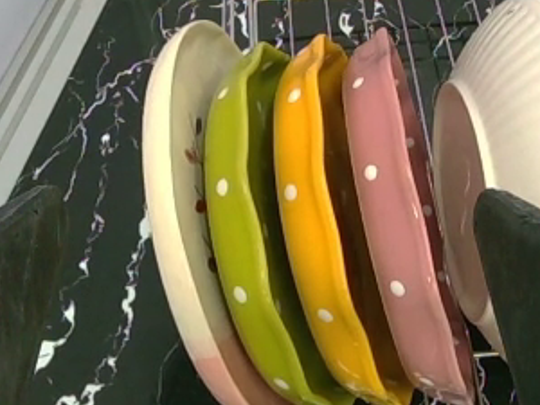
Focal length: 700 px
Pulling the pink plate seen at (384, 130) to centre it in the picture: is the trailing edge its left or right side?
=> right
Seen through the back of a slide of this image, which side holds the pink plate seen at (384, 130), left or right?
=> left
